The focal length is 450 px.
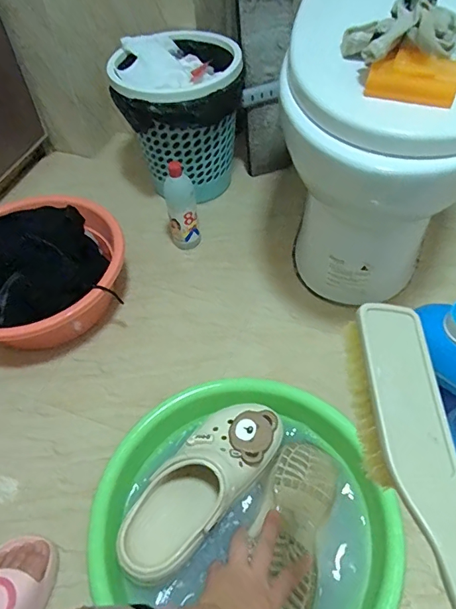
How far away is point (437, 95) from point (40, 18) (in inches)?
33.69

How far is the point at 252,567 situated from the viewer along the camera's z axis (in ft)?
1.653

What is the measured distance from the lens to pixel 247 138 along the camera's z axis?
40.54 inches

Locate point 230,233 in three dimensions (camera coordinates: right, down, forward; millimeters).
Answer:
(5, -159, 1015)

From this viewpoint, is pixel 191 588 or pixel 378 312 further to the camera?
pixel 191 588

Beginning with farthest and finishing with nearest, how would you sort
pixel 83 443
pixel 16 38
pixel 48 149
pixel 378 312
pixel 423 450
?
pixel 48 149
pixel 16 38
pixel 83 443
pixel 378 312
pixel 423 450

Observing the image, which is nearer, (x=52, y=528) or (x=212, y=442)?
(x=212, y=442)

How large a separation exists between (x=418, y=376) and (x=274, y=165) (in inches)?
36.22

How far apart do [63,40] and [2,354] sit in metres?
0.712

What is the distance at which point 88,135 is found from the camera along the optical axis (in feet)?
3.893

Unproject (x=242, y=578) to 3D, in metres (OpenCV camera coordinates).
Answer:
(0.016, 0.300, 0.492)

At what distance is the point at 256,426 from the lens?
60.3 cm

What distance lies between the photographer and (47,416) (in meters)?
0.792

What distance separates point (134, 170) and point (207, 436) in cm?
76.5

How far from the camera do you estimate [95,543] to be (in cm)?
54.0

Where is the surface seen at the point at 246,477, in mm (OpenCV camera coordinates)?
(23, 222, 577)

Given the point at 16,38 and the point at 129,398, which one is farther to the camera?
the point at 16,38

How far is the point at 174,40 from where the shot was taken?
0.947m

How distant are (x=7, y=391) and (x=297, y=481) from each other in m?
0.538

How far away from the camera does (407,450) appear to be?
0.210m

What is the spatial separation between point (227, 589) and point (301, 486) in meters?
0.159

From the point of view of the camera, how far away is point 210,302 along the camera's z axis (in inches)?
35.92

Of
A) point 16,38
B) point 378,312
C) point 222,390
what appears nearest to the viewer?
point 378,312
